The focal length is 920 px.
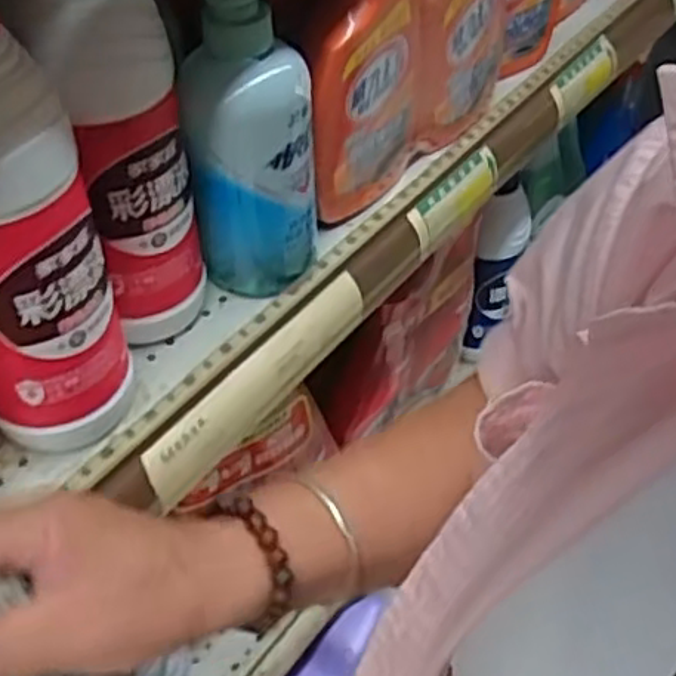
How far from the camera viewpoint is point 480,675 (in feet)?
0.90

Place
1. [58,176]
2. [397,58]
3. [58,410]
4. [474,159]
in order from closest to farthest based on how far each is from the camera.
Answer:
[58,176]
[58,410]
[397,58]
[474,159]

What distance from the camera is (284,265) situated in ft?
1.86

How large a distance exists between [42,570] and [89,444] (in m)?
0.17

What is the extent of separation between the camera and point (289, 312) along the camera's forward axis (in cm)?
56.1

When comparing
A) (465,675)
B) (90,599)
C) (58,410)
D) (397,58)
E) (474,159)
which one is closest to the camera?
(465,675)

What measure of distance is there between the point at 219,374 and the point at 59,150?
7.27 inches

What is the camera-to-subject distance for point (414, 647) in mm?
310

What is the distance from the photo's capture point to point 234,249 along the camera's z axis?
0.56 metres

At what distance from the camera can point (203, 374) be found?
0.53 metres

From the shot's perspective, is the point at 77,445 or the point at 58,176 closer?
the point at 58,176

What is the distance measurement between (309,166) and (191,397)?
145 mm

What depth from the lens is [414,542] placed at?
39.1 centimetres

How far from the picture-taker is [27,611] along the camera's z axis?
31.5 centimetres

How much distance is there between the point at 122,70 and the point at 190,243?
0.404 feet

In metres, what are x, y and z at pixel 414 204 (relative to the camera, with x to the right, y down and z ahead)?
(0.053, -0.093, 0.633)

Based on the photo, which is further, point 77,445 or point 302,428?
point 302,428

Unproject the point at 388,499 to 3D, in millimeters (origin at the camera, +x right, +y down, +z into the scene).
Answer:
(21, 68, 390)

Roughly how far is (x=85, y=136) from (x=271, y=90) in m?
0.10

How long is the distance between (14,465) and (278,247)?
0.617 ft

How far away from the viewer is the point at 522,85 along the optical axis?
28.84 inches

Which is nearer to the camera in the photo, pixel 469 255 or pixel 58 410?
pixel 58 410

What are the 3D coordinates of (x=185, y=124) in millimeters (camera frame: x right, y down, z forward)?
(-81, -113, 488)
